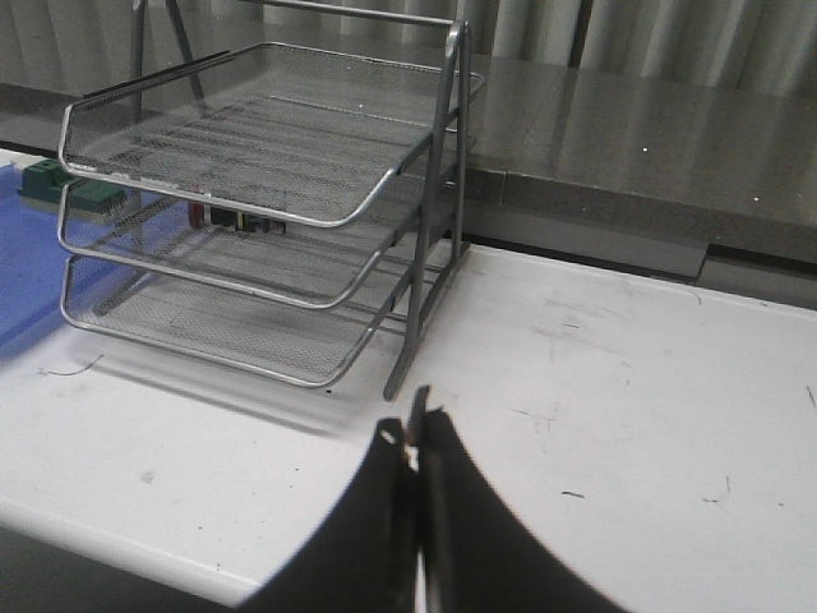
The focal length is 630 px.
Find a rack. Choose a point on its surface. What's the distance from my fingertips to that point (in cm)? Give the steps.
Where the fingertips would meet: pixel (420, 464), depth: about 11.7 cm
Rack: pixel (282, 171), depth: about 49.2 cm
Forward = object depth - fingertip depth = 49.2 - 11.7 = 37.5 cm
Right of the fingertips: about -9.8 cm
Down from the fingertips: about -12.6 cm
Straight-line distance = sqrt(forward^2 + right^2 + down^2) = sqrt(37.5^2 + (-9.8)^2 + (-12.6)^2) = 40.8 cm
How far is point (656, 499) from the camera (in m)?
0.44
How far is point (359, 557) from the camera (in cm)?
7.1
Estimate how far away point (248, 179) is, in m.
0.47
